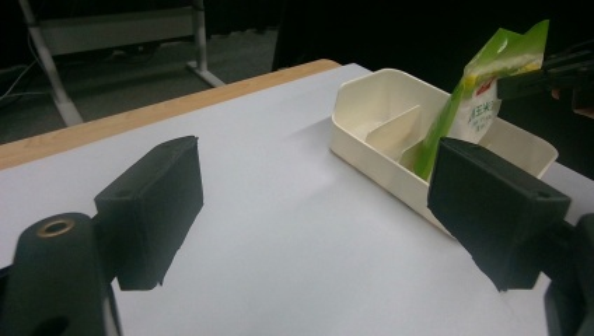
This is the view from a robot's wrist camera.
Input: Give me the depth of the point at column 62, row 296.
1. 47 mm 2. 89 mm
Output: 1.
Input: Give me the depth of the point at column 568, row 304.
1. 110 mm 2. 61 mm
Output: 2.
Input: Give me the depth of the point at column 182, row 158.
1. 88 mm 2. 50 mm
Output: 1.
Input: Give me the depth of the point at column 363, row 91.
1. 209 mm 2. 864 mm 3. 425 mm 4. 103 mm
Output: 3.
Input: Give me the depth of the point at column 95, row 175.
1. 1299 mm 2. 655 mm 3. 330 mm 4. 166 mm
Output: 3.
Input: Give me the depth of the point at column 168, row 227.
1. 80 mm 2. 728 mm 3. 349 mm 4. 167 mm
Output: 1.
